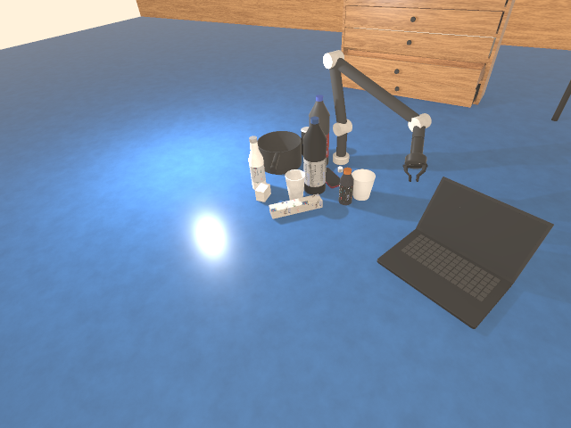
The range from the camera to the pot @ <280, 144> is 5.2 feet.
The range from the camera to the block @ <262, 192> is 4.3 feet.
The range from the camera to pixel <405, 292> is 3.2 feet.
